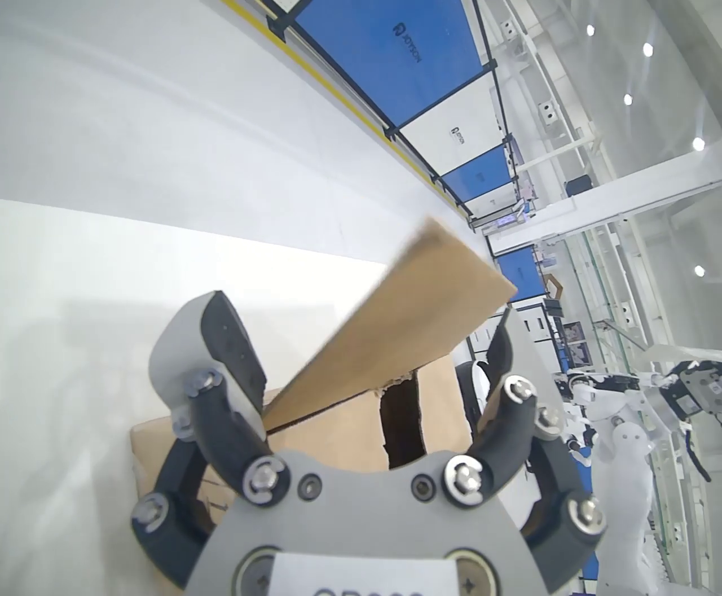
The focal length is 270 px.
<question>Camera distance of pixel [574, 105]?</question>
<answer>around 5434 mm</answer>
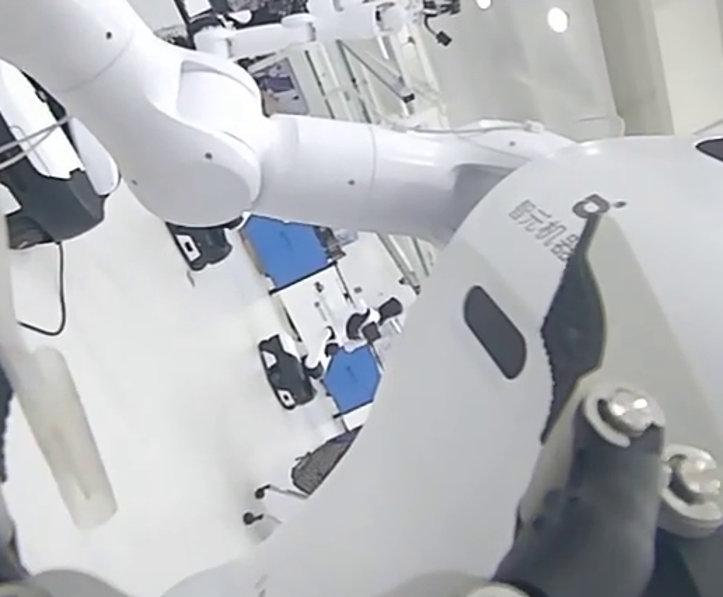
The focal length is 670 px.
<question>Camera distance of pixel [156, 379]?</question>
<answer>around 3340 mm</answer>
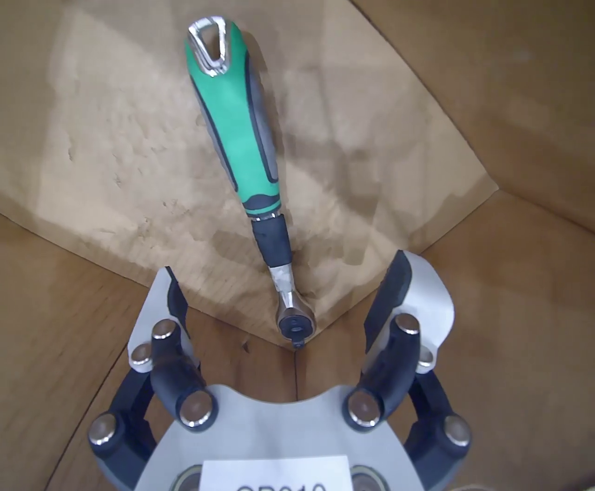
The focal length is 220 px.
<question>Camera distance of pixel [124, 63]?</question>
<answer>around 98 mm</answer>
